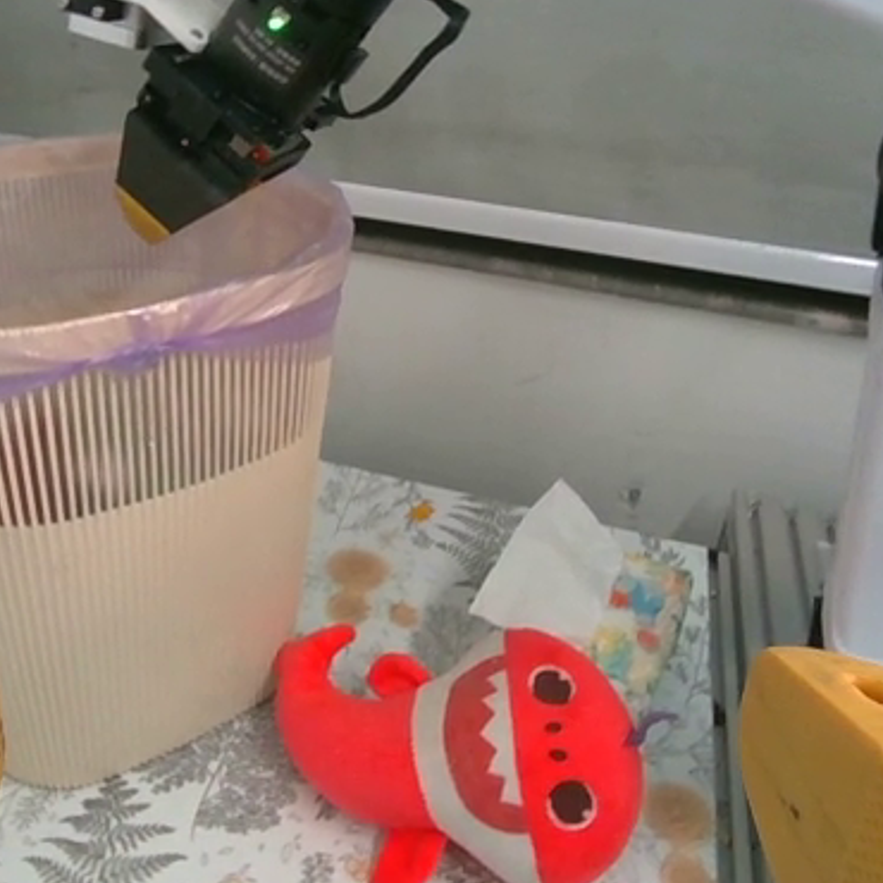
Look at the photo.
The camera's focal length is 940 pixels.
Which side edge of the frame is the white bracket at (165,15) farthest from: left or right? right
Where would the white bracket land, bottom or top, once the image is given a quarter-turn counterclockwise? bottom
